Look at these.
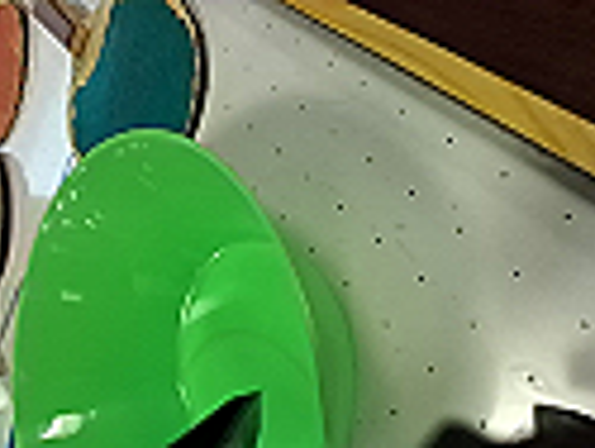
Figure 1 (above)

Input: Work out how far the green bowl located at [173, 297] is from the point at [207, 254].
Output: about 3.6 centimetres
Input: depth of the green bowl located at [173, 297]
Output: about 26.1 centimetres
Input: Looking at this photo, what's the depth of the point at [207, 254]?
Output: about 24.9 centimetres
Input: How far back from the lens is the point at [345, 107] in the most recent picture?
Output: about 19.8 centimetres
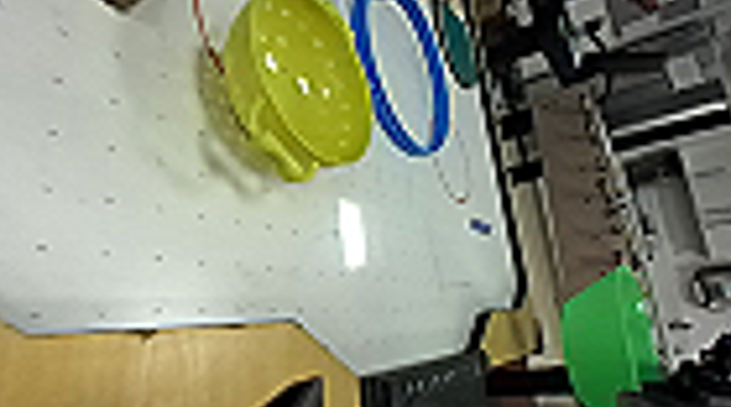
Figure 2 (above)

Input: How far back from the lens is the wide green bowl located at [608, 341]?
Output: about 53.5 centimetres
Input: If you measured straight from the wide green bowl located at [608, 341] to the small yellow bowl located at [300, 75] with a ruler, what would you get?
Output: about 45.4 centimetres
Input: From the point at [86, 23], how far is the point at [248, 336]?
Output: about 17.7 centimetres
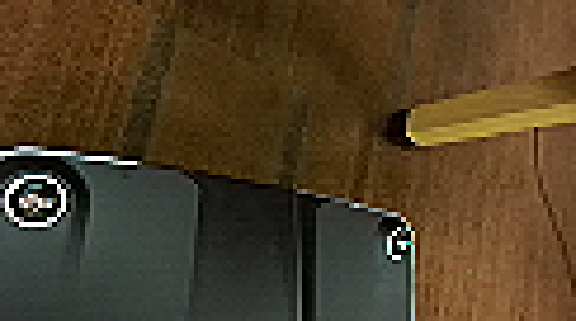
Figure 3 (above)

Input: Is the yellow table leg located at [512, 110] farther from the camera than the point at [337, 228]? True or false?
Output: true
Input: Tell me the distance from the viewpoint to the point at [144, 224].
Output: about 50.6 centimetres
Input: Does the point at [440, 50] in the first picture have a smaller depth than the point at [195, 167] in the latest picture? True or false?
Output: true
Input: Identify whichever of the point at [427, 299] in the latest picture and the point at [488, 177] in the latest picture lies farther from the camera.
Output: the point at [488, 177] in the latest picture
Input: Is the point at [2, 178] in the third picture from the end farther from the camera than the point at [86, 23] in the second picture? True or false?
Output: true
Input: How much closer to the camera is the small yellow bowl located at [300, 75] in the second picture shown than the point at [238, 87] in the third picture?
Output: 55.3 centimetres
